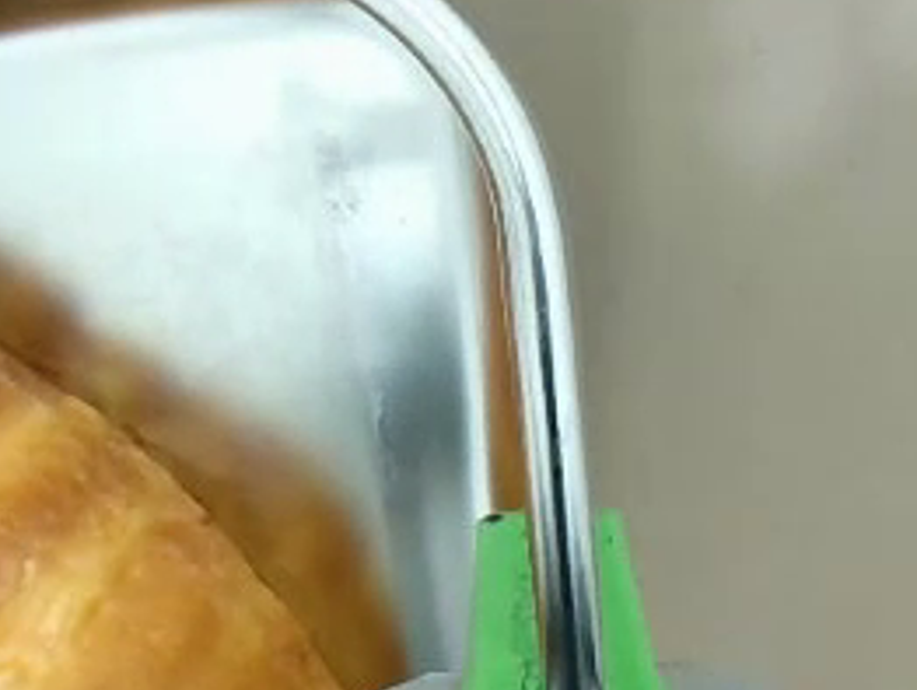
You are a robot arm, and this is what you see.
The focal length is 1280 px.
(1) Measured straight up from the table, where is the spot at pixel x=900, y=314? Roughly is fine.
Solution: 0 mm
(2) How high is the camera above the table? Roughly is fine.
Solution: 197 mm
